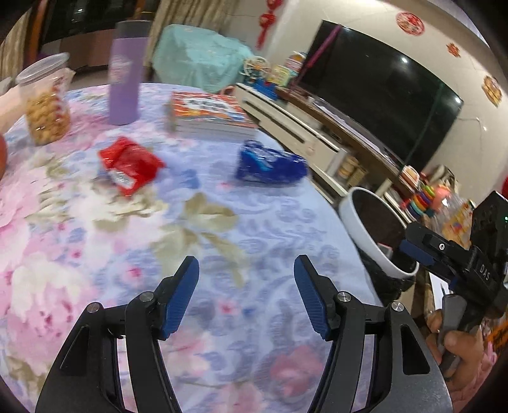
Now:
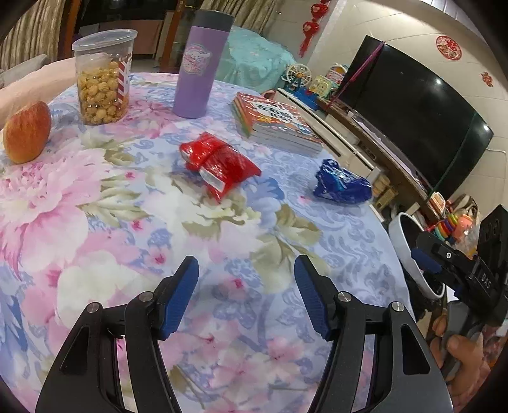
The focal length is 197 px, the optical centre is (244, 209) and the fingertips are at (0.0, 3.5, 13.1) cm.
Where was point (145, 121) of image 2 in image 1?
[81, 135]
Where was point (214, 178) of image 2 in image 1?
[124, 177]
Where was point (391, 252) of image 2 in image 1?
[339, 230]
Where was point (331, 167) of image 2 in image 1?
[252, 148]
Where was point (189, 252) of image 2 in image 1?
[97, 245]
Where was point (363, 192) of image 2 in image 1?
[294, 169]
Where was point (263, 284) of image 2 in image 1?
[162, 272]
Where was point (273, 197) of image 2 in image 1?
[186, 187]
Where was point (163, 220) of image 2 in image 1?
[81, 220]
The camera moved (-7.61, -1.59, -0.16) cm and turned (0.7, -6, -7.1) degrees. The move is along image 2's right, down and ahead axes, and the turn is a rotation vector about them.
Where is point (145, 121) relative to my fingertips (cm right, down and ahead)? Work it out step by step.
In image 1: (81, 135)
Lens distortion: too large to triangulate
Estimated depth ≈ 26.1 cm
Right of the camera ≈ -15.7 cm
Down from the camera ≈ -14.0 cm
From the fingertips = (right, down, depth) - fingertips = (-15.7, -14.0, 26.1) - (0.0, 3.5, 13.1) = (-15.7, -17.5, 13.0) cm
Between the fingers? no
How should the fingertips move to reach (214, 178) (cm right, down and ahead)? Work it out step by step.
In image 1: (124, 177)
Lens distortion: too large to triangulate
Estimated depth ≈ 19.7 cm
Right of the camera = (x - centre x) * depth / focal length = (214 - 244) * 19.7 / 197 = -3.0 cm
Down from the camera = (y - centre y) * depth / focal length = (178 - 209) * 19.7 / 197 = -3.1 cm
From the fingertips = (right, down, depth) - fingertips = (-3.0, -3.1, 19.7) - (0.0, 3.5, 13.1) = (-3.0, -6.6, 6.6) cm
Between the fingers? no
